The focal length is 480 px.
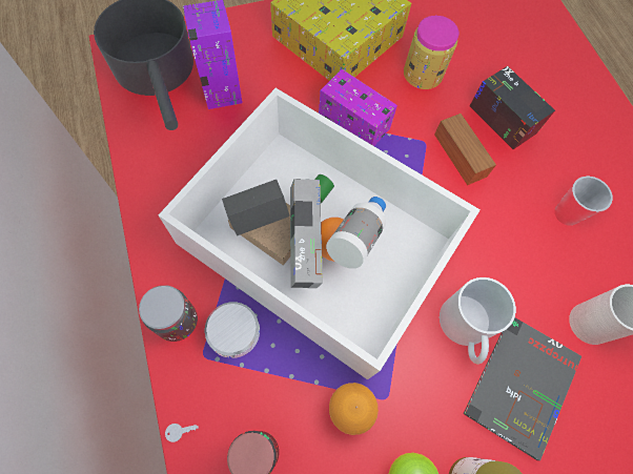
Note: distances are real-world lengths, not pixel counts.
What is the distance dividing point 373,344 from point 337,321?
0.071 metres

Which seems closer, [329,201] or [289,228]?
[289,228]

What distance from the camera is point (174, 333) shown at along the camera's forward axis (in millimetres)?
724

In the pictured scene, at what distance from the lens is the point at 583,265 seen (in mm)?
859

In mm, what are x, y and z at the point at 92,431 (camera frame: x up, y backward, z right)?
(-368, -906, -425)

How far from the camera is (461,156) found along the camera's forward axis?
889 mm

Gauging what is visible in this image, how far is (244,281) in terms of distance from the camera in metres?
0.734

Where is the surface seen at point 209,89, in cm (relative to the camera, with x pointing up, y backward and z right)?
(27.8, -90.1, -20.1)

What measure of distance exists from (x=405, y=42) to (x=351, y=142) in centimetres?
37.7

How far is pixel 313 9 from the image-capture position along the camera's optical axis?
943mm

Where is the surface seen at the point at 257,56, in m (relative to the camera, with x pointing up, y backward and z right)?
(0.381, -1.007, -0.125)

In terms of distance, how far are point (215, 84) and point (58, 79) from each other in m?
1.308

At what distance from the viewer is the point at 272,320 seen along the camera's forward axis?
31.43 inches

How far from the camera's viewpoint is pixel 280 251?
31.66 inches

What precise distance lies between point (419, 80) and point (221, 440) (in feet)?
2.475

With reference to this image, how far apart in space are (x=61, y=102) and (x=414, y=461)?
179.6cm

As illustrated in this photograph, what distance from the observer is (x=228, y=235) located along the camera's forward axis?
2.783ft

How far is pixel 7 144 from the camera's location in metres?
0.880

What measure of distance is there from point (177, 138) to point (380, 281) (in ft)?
1.553
